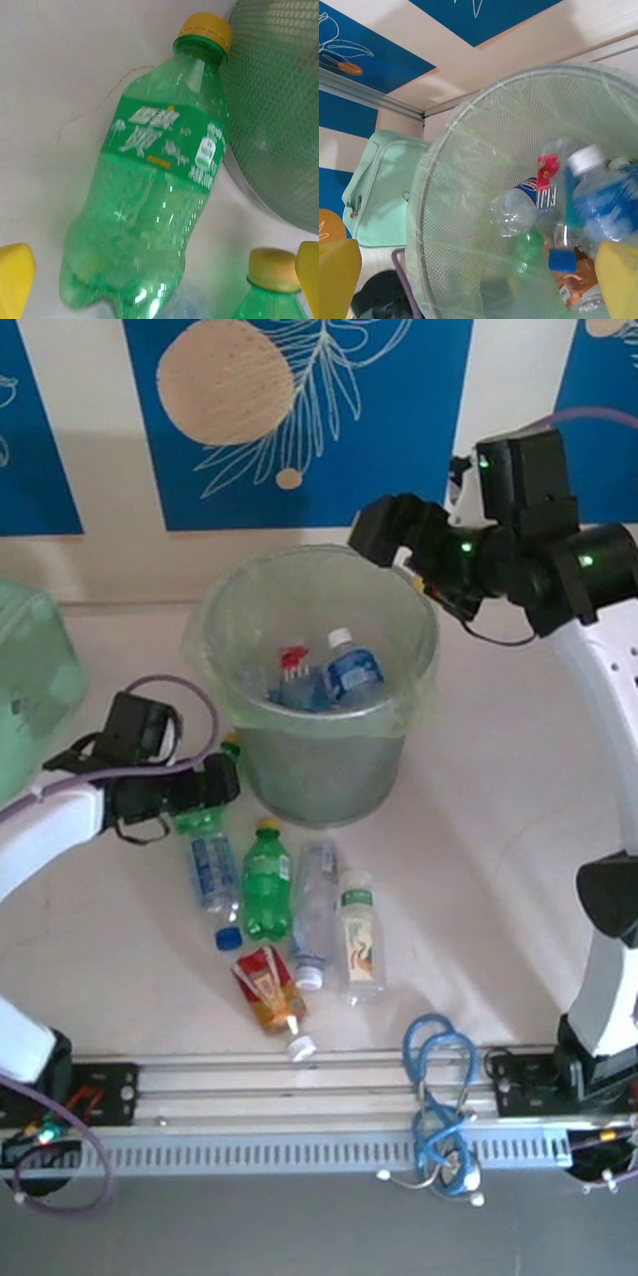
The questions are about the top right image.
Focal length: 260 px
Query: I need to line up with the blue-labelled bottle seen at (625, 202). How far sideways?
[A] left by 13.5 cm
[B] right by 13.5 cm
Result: B
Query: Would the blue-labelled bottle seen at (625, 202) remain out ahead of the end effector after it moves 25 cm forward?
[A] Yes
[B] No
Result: B
